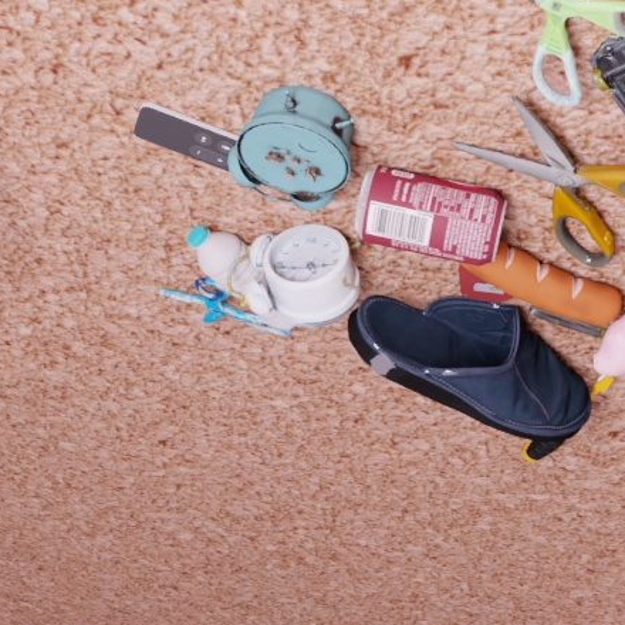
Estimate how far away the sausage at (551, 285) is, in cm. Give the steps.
Opposite edges: (462, 263), (610, 324)
Actual size across the view ≈ 13.7 cm
Apparent size = √((610 − 462)² + (324 − 263)²) = 160 px
Focal length ≈ 1300 px
Depth = focal length × actual size / apparent size = 1300 × 13.7 / 160 = 111.3 cm
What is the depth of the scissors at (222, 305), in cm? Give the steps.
Opposite edges: (159, 290), (290, 332)
Actual size across the view ≈ 13.2 cm
Apparent size = √((290 − 159)² + (332 − 290)²) = 138 px
Depth = focal length × actual size / apparent size = 1300 × 13.2 / 138 = 124.3 cm
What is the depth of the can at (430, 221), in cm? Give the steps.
Opposite edges: (358, 200), (502, 231)
Actual size across the view ≈ 11.8 cm
Apparent size = √((502 − 358)² + (231 − 200)²) = 147 px
Depth = focal length × actual size / apparent size = 1300 × 11.8 / 147 = 104.4 cm
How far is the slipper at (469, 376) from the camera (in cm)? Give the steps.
Opposite edges: (364, 300), (587, 421)
Actual size across the view ≈ 22.8 cm
Apparent size = √((587 − 364)² + (421 − 300)²) = 254 px
Depth = focal length × actual size / apparent size = 1300 × 22.8 / 254 = 116.7 cm
